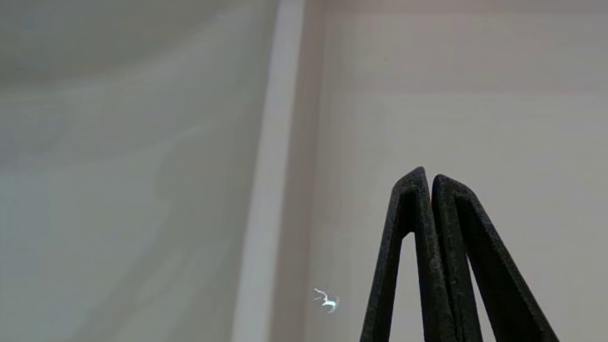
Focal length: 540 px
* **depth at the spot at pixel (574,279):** 25.9 centimeters
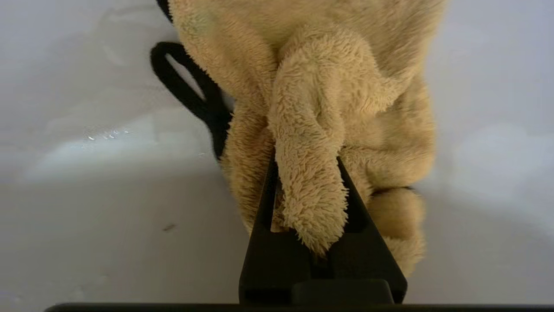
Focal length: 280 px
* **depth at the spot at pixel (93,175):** 14.7 centimeters
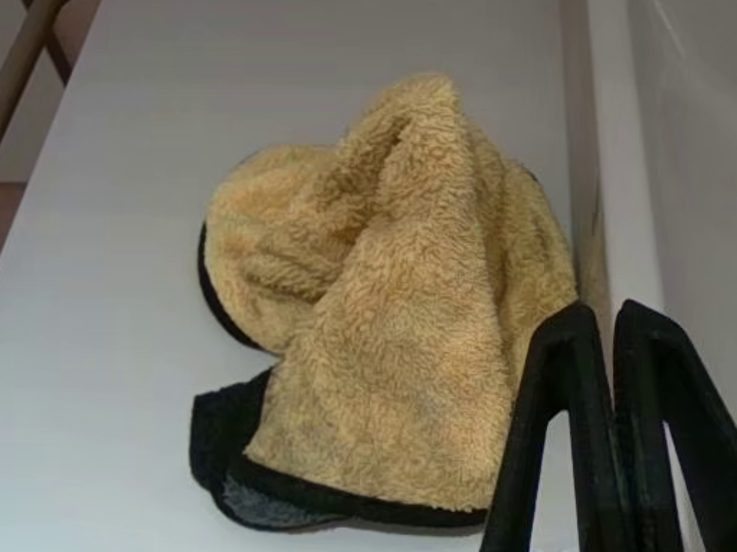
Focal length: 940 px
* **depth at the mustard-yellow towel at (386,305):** 27.1 centimeters
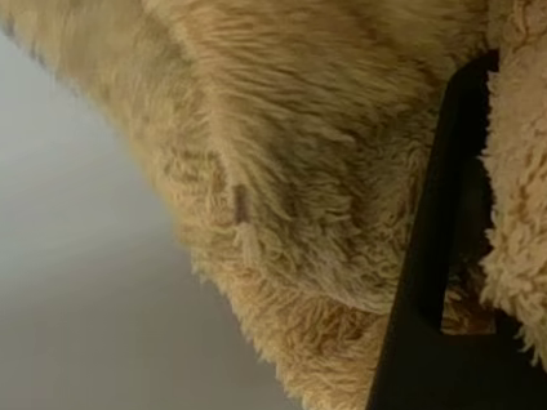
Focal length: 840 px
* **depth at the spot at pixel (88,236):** 20.0 centimeters
